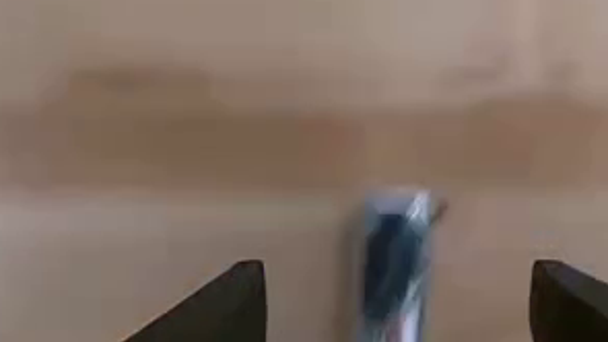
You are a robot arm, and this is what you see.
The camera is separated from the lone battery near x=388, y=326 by 12.3 cm.
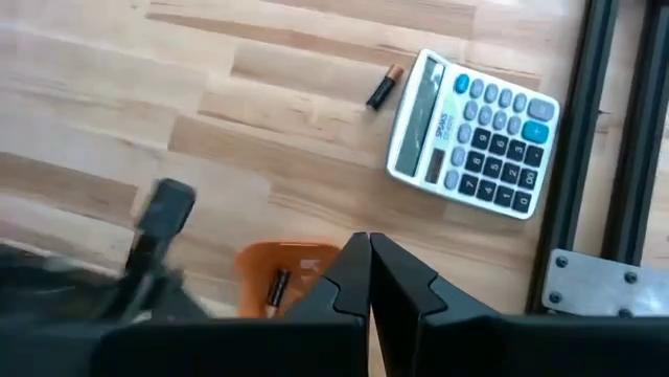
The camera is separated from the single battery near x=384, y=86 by 32.8 cm.
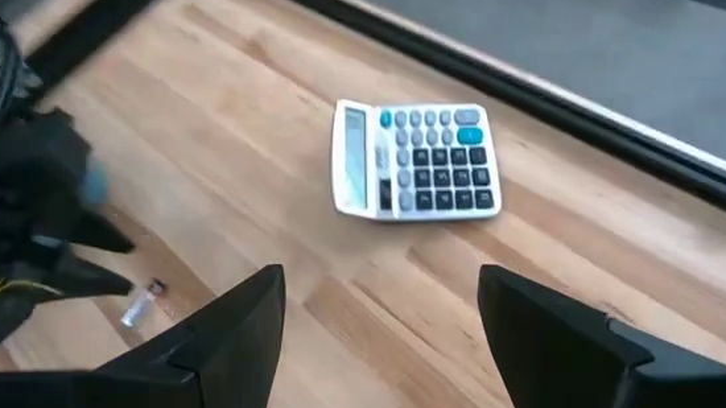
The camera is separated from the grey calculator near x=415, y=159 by 39.0 cm.
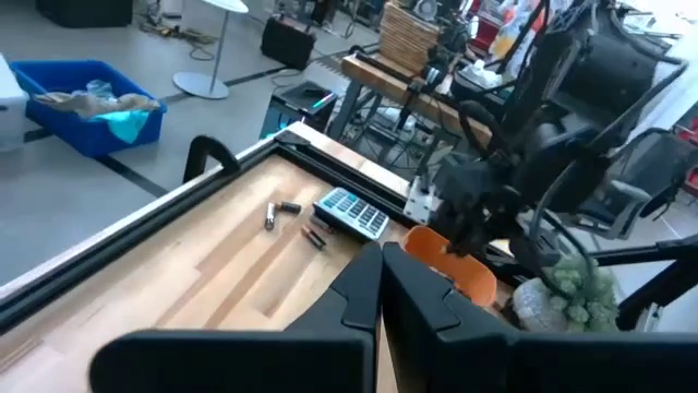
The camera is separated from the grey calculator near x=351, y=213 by 61.6 cm.
